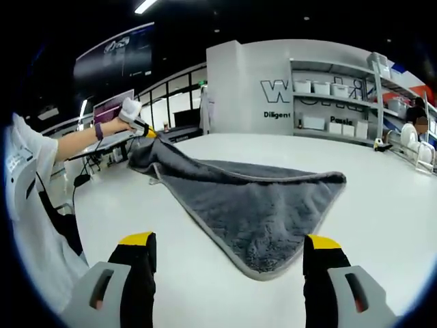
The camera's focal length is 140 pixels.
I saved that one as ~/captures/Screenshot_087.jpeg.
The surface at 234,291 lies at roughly 10.7 centimeters from the camera.
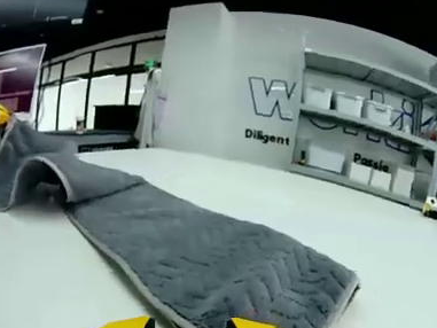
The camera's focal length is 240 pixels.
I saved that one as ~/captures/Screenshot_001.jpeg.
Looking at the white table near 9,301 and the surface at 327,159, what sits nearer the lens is the white table near 9,301.
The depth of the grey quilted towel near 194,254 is 20.1 centimeters.
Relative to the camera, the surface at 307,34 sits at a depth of 255.4 centimeters.
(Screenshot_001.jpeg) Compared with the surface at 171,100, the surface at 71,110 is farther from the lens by 144.2 centimeters.
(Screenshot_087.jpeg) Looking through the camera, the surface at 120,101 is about 56.5 centimeters away.
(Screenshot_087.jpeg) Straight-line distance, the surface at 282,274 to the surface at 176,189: 26.9 centimeters.
